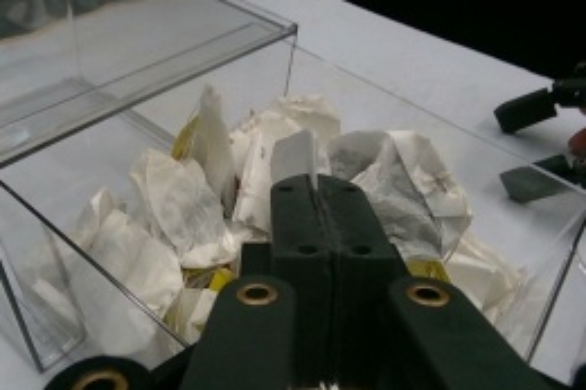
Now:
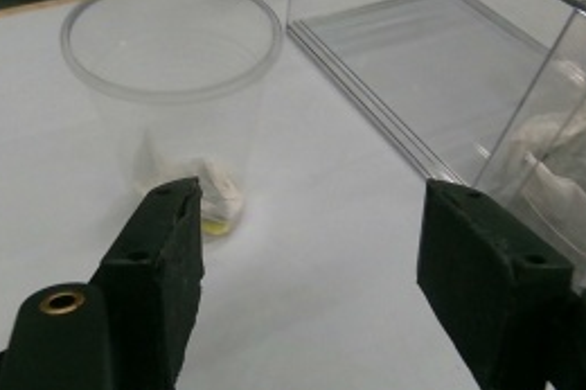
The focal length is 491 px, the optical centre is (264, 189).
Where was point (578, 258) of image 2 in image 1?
hidden
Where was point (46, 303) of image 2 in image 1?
on the gripper
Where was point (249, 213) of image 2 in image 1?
out of view
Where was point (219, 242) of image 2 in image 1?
out of view
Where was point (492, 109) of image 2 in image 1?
out of view
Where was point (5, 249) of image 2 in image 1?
out of view
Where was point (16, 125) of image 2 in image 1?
out of view
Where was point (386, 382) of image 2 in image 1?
out of view
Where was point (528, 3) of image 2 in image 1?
out of view
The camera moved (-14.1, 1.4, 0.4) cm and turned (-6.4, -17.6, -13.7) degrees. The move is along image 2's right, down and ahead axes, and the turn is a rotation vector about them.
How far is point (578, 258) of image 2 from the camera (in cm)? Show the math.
In image 1: hidden, so can't triangulate
Depth by eye ≈ 19.8 cm
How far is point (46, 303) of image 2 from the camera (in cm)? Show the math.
In image 1: it moves with the camera, so can't triangulate
Depth by eye ≈ 6.8 cm
